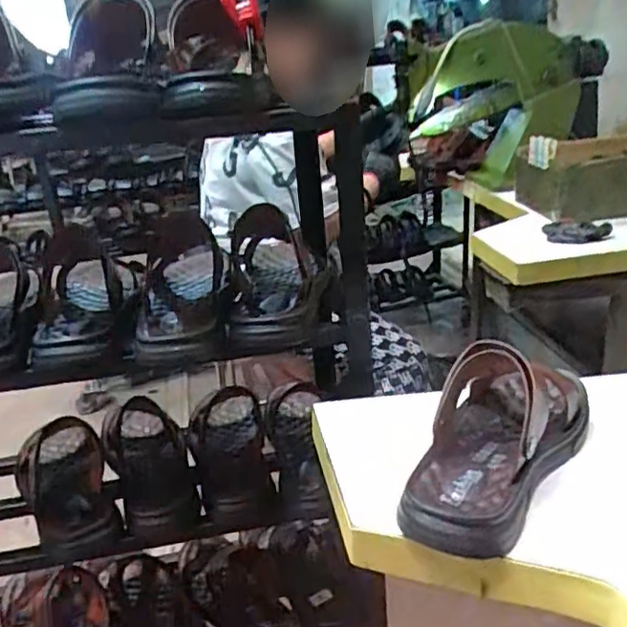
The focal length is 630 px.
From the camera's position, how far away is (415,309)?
241.5 centimetres

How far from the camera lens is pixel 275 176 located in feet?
4.213

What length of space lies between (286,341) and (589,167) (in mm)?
834

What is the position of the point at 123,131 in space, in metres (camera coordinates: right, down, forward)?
(-0.186, -0.178, 0.615)

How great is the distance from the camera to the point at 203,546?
953 millimetres

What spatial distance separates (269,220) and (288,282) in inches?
3.27

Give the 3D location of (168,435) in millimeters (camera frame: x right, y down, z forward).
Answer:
(-202, 170, 878)

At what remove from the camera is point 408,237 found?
2.380 m

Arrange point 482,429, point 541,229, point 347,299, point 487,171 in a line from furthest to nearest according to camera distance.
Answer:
point 487,171
point 541,229
point 347,299
point 482,429

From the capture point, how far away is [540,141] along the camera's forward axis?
48.75 inches

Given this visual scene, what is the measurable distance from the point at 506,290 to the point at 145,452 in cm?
62.8

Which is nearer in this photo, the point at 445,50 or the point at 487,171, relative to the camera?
the point at 445,50

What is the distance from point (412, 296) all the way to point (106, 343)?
2155 millimetres

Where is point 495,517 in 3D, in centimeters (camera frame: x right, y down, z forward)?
(12.7, 14.2, 43.8)

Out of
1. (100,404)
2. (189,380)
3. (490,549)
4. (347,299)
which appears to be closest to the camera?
(490,549)

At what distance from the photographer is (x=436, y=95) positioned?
1458 millimetres

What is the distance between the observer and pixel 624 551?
0.744 m

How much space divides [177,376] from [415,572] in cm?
180.8

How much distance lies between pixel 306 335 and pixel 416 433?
173 mm

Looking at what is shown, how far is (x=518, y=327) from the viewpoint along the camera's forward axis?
2031 mm

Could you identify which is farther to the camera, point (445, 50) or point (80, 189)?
point (80, 189)

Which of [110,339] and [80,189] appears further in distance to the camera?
[80,189]

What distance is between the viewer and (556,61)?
1.454m
